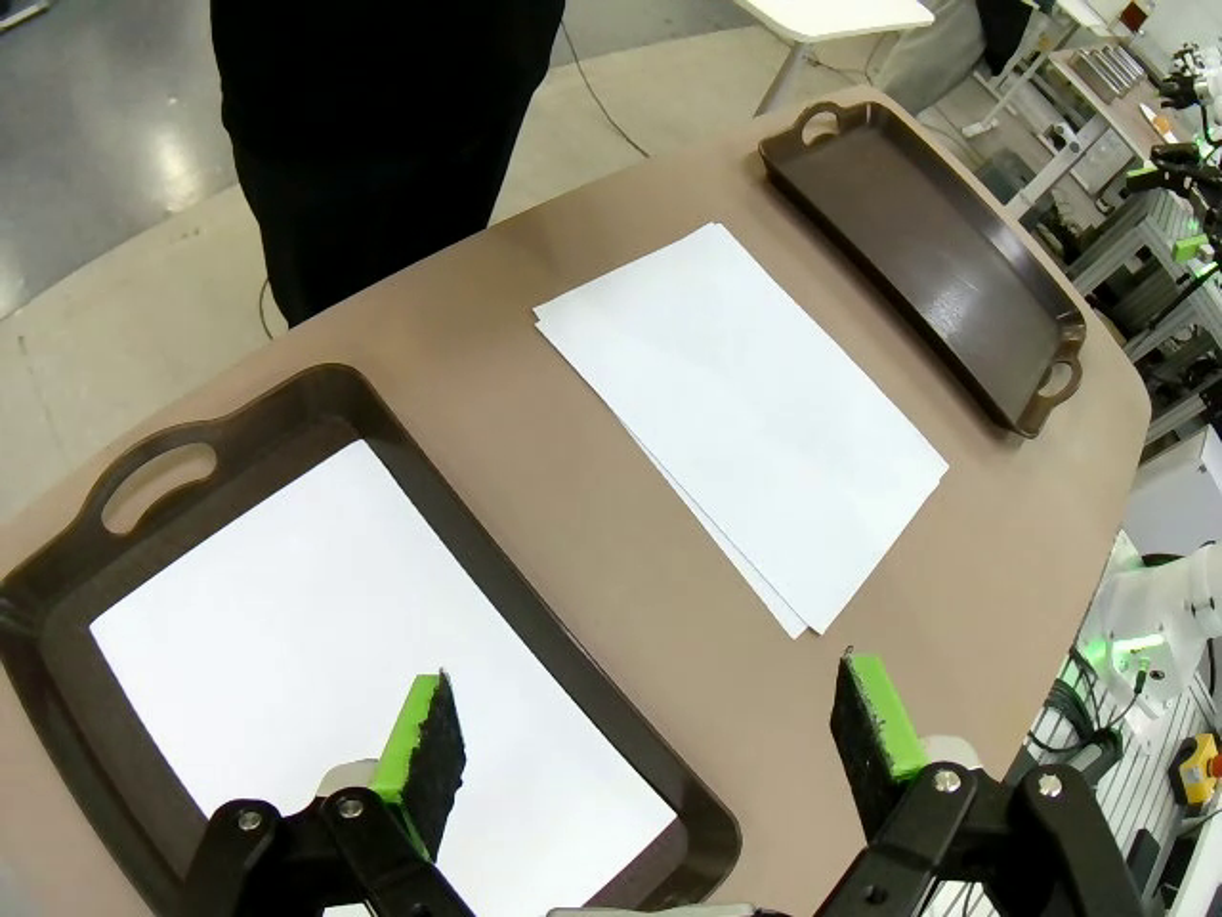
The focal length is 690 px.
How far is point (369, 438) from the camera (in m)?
0.409
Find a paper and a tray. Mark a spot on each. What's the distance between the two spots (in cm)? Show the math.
Paper: pixel (778, 440), depth ~ 50.4 cm
Tray: pixel (881, 191), depth ~ 67.8 cm
Gap in the image plane ~ 33.1 cm
Depth gap = 67.8 - 50.4 = 17.4 cm
Distance = sqrt(gap in the image plane**2 + depth gap**2) = sqrt(33.1**2 + 17.4**2) = 37.4 cm
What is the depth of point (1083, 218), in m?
2.588
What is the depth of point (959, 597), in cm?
49.9
